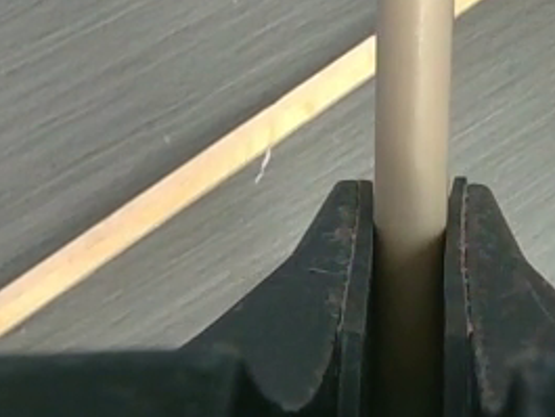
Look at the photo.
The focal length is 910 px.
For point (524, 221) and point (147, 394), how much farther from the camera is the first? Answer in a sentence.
Point (524, 221) is 18.9 inches farther back.
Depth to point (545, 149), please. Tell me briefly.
Approximately 20.4 inches.
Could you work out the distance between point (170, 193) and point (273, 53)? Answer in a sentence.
It's about 4.2 inches.
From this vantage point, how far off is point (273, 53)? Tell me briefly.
Approximately 20.7 inches.
